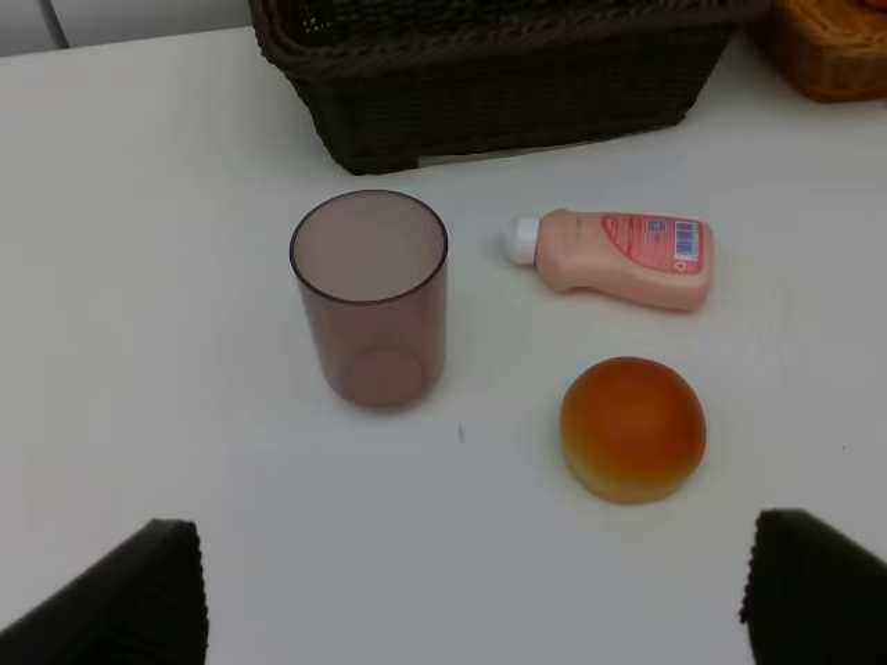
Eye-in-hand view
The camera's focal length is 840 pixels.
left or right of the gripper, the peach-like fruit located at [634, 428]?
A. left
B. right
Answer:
B
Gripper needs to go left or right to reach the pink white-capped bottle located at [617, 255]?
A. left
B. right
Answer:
B
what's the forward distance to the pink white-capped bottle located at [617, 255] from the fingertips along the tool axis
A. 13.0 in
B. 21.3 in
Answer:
A
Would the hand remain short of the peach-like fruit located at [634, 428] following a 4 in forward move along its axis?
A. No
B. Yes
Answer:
B
